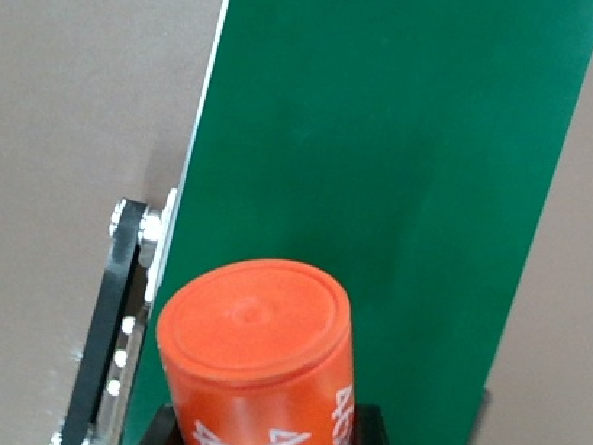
**Find the depth of the point at column 92, row 189. Answer in a sentence.**
Measured from the camera, the point at column 92, row 189 is 28.4 cm away.

**What is the direct line distance between the point at column 313, row 186 and the orange cylinder near column 266, row 412? Answer in a sentence.**
Between the point at column 313, row 186 and the orange cylinder near column 266, row 412, the distance is 11.9 cm.

**Judging from the image, how far is the point at column 499, row 409 from the point at column 22, row 303? Answer in a sentence.**
In the real scene, the point at column 499, row 409 and the point at column 22, row 303 are separated by 27.3 cm, point to point.

**need distance the point at column 92, row 189 to the point at column 296, row 387
Answer in a sentence.**
The segment joining the point at column 92, row 189 and the point at column 296, row 387 has a length of 20.1 cm.

